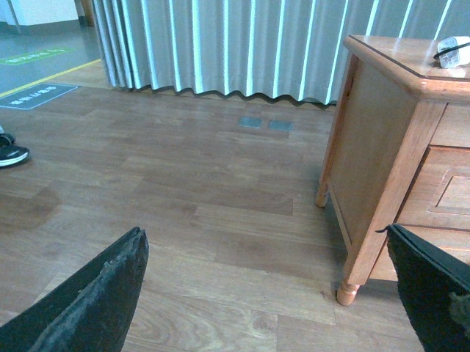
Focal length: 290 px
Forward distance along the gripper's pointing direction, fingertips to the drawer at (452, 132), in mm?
about 304mm
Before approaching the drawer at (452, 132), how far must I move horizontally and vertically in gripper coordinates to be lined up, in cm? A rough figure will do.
29cm right, then 8cm down
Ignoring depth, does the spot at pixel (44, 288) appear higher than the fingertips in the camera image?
no
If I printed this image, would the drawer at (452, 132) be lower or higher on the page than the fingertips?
higher
